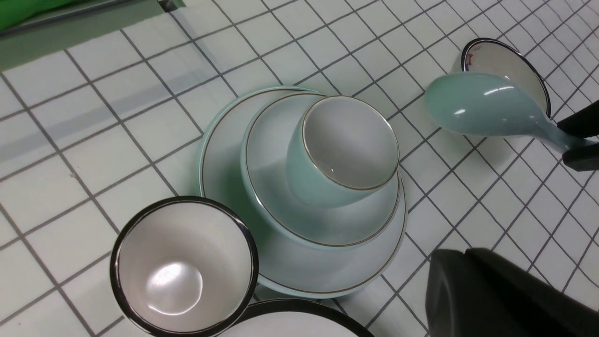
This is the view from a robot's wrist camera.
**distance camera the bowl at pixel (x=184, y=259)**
28.0 cm

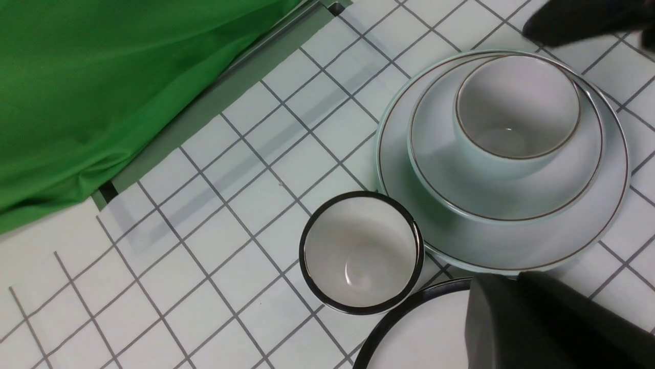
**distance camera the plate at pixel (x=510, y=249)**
32.7 cm

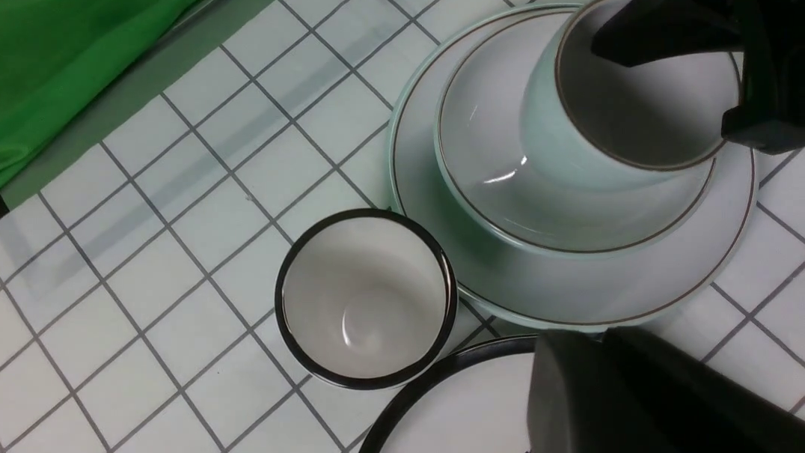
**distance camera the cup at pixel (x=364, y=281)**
33.5 cm

